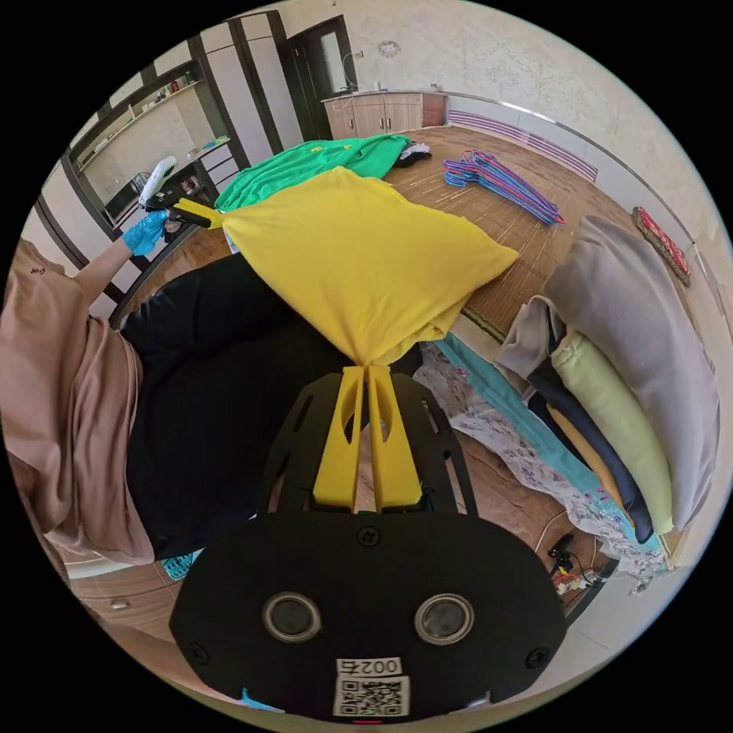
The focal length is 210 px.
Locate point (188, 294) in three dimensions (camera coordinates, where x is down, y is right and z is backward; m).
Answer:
(-0.128, -0.299, -0.269)

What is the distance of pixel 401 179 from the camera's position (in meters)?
0.43

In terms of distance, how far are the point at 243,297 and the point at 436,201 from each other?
440 millimetres

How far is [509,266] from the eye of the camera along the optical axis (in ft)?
0.94

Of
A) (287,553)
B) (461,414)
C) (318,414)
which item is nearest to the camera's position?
(287,553)

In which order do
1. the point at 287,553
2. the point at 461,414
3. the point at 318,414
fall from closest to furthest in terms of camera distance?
the point at 287,553, the point at 318,414, the point at 461,414

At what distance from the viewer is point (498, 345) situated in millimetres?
242

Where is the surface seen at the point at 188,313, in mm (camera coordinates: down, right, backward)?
(-93, -288, -266)

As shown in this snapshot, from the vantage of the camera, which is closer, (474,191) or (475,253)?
(475,253)

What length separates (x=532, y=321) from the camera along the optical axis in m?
0.21

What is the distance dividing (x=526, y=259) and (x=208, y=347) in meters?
0.56

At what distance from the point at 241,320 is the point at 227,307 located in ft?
0.11

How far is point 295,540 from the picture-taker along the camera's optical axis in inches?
1.67

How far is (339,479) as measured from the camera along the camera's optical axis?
0.06 metres

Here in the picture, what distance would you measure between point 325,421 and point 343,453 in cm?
1.6

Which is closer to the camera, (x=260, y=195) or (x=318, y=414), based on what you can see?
(x=318, y=414)

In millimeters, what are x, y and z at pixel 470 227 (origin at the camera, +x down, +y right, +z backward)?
(-250, 180, -299)

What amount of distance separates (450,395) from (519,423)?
16.7cm

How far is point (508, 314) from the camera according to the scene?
253 millimetres

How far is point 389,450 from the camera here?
0.238 ft

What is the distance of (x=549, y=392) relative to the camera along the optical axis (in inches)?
5.66

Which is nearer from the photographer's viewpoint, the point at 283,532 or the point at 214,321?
the point at 283,532

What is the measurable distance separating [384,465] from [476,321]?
25.0 cm
